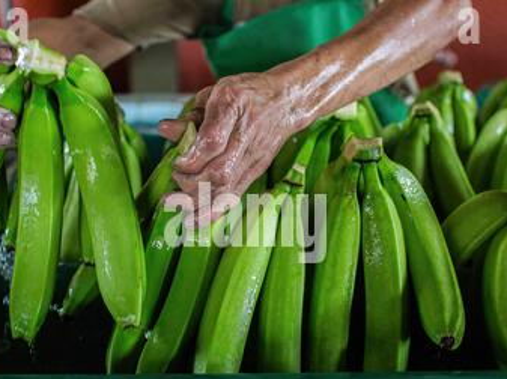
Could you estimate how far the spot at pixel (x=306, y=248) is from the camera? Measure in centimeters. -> 103.0 cm
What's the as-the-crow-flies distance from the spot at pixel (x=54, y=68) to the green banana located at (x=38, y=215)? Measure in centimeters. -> 11.6 cm
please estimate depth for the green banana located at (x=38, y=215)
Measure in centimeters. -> 102.0 cm
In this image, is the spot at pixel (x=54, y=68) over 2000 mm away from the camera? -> nope
